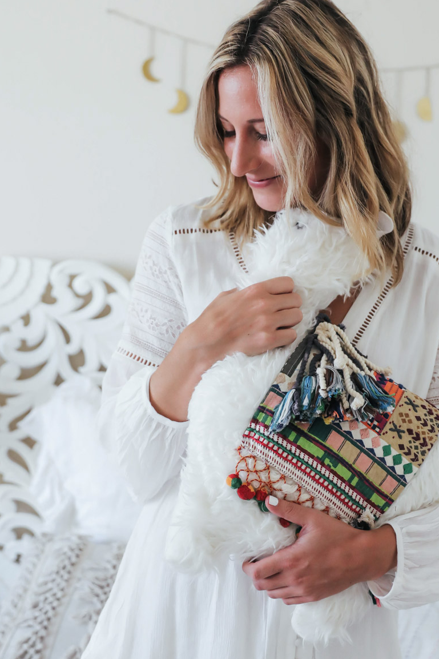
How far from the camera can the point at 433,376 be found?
0.94 meters

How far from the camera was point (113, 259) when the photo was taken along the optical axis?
1.91 meters

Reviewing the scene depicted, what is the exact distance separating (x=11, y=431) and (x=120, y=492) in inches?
14.3

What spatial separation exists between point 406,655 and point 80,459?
2.78 ft

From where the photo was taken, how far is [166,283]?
3.20ft

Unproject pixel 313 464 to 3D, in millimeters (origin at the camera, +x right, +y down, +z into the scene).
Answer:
(97, 139, 768)

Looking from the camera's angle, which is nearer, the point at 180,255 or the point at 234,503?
the point at 234,503

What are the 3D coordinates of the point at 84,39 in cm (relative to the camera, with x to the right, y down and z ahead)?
(-32, -69, 190)

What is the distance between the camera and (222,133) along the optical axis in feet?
3.23

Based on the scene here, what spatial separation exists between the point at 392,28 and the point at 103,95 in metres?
0.72

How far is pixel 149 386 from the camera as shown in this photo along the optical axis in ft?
2.90

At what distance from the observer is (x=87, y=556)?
5.22 feet

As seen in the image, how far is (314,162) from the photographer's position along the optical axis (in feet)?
2.92

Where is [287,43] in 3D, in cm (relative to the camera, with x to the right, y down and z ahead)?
(8, -32, 87)

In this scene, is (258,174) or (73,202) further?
(73,202)

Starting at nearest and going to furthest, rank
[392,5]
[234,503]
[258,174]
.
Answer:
1. [234,503]
2. [258,174]
3. [392,5]

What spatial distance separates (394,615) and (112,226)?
4.13ft

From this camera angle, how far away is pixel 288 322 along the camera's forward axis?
815mm

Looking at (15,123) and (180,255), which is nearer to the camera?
(180,255)

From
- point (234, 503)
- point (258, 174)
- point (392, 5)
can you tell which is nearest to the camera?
point (234, 503)

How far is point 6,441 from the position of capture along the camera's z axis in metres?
1.87

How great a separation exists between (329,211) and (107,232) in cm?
110

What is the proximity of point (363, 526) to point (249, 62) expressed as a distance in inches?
21.3
